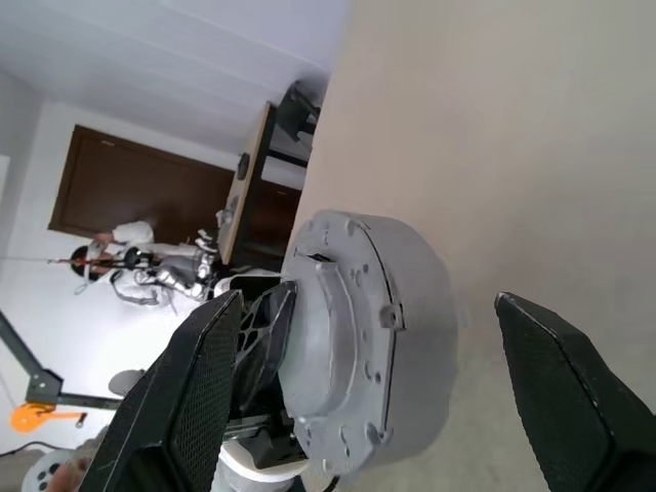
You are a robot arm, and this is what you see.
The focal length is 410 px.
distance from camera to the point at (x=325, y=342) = 12 centimeters.
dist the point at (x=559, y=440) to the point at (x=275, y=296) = 10 centimeters.
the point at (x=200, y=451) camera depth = 7 centimeters.
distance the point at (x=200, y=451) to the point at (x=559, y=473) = 7 centimeters.
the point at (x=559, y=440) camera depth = 7 centimeters.
